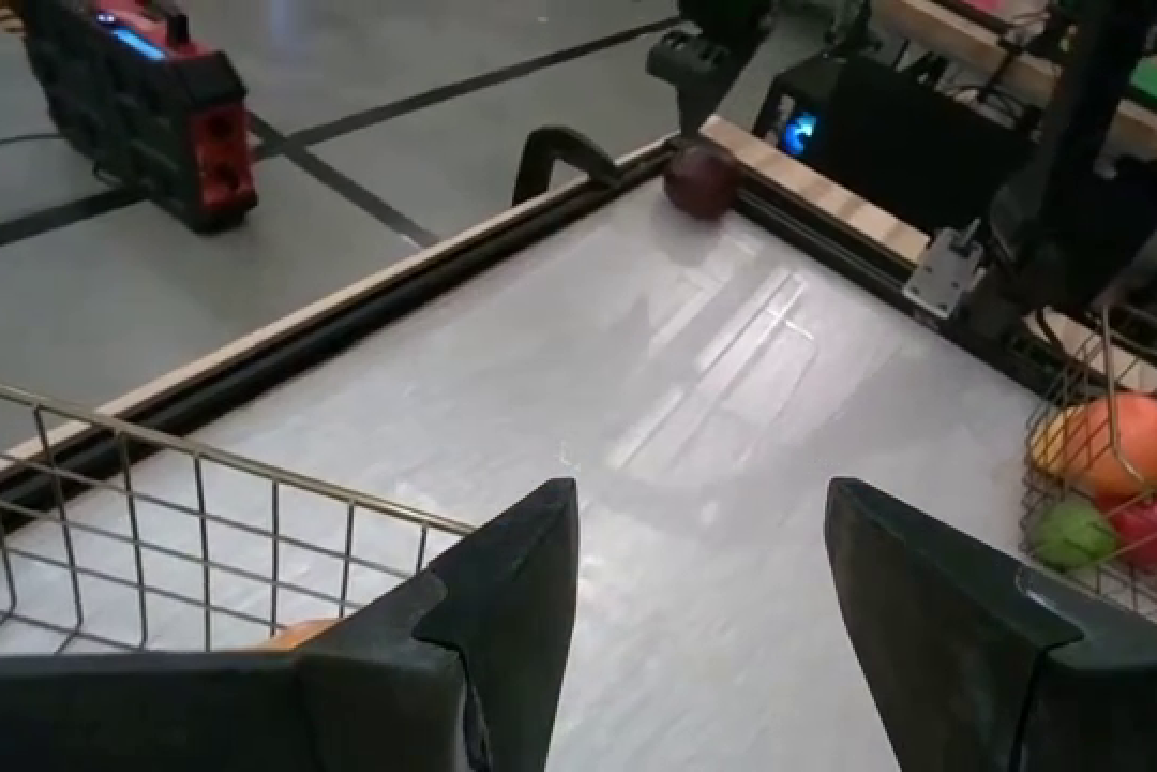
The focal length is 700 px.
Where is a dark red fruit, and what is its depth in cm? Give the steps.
Location: (701, 172)
Opposite edges: (669, 164), (734, 196)
Size in pixels = sqrt((734 - 669)^2 + (196 - 164)^2) = 72 px
Actual size ≈ 7.1 cm
Distance = focal length * actual size / size in pixels = 700 * 7.1 / 72 = 69.0 cm
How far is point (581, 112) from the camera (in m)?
2.639
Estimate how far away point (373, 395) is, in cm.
43.6
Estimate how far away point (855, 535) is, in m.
0.092
